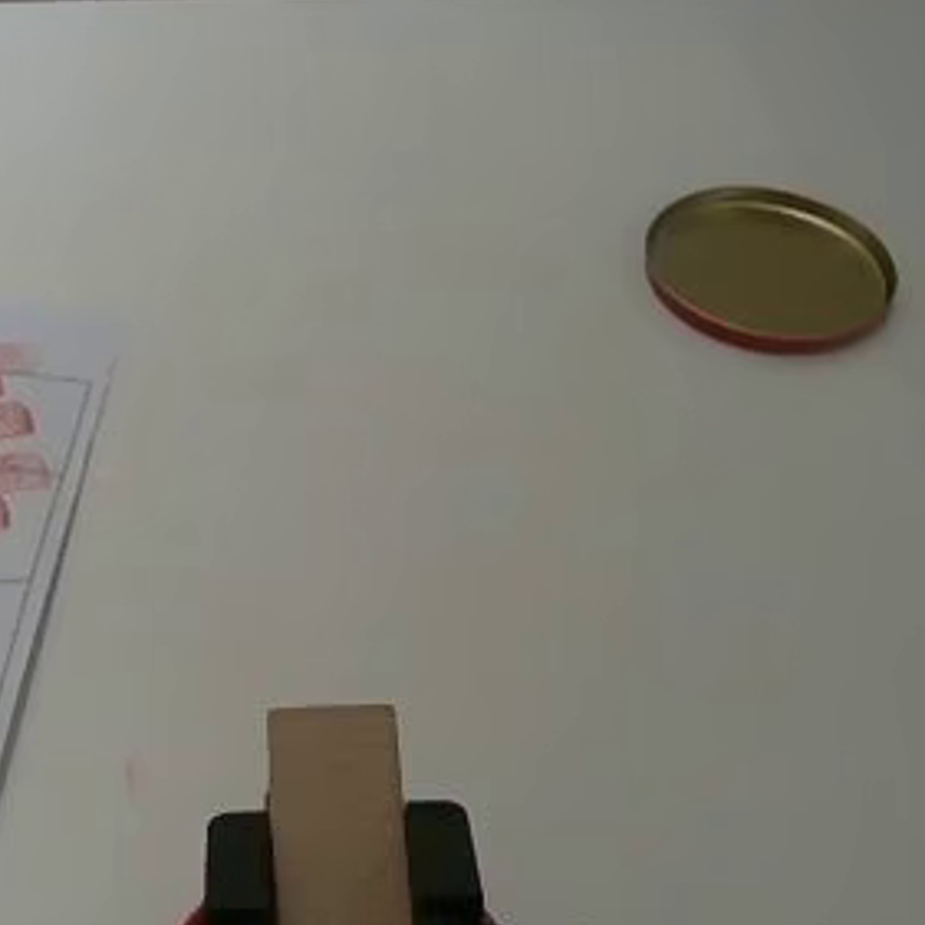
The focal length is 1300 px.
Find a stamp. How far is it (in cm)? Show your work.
Position in the image: (340, 900)
Edge pixels: (274, 901), (409, 896)
Size in the image = √((409 - 274)² + (901 - 896)²) = 135 px
Actual size ≈ 1.7 cm
Depth = focal length · actual size / size in the image = 1300 · 1.7 / 135 = 16.4 cm
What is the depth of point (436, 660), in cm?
27.6
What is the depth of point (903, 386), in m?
0.329
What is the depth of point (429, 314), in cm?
34.1
